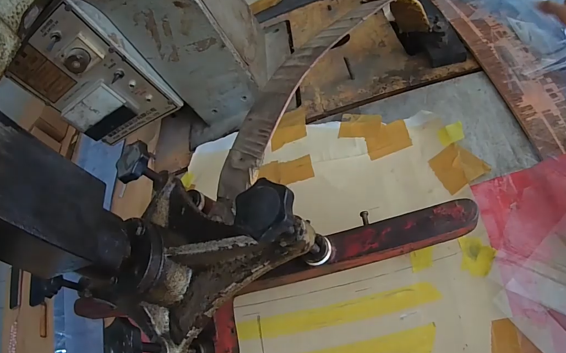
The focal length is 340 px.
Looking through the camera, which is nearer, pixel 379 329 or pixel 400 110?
pixel 379 329

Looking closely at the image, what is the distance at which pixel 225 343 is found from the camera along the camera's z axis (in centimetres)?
27.5

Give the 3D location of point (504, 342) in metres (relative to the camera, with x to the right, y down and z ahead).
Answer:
(0.187, 0.145, 0.219)

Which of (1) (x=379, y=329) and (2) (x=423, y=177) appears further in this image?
(2) (x=423, y=177)

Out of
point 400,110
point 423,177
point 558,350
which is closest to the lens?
point 558,350

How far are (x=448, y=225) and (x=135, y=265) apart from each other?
234 mm

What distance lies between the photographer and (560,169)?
253 millimetres

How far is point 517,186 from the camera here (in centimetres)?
27.6

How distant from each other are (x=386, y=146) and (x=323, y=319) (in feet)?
0.641

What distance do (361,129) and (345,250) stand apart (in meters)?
0.171

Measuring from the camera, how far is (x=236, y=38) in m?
0.407

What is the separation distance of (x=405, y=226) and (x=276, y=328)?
17.0cm

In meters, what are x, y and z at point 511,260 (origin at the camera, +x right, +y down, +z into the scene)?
(0.205, 0.076, 0.248)

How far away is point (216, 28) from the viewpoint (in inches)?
14.39

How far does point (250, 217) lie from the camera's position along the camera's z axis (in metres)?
0.182

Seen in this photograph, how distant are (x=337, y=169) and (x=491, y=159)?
0.555 feet

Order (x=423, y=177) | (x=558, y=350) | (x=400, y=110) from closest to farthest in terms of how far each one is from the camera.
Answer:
(x=558, y=350) → (x=423, y=177) → (x=400, y=110)

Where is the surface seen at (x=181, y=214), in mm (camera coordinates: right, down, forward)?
(-86, 30, 274)

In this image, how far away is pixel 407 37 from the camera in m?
0.410

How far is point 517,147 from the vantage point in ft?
0.967

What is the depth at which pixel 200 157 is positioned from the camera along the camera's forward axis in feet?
1.585

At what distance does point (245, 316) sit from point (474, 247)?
244mm
